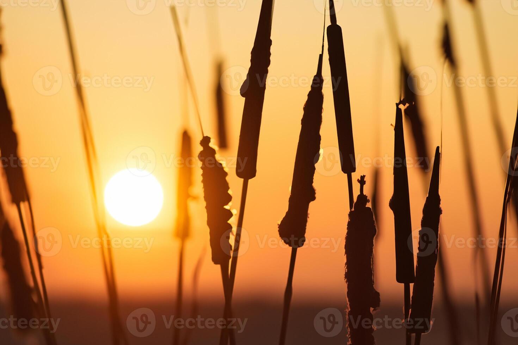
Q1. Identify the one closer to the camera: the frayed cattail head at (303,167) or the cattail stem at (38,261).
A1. frayed cattail head

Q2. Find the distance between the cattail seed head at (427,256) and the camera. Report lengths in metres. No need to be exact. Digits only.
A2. 0.70

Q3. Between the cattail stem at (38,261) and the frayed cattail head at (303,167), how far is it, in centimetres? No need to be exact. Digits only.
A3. 33

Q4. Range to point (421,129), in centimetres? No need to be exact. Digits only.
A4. 79

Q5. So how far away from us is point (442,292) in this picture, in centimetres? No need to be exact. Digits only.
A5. 80

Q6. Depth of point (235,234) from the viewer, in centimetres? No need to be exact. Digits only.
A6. 73

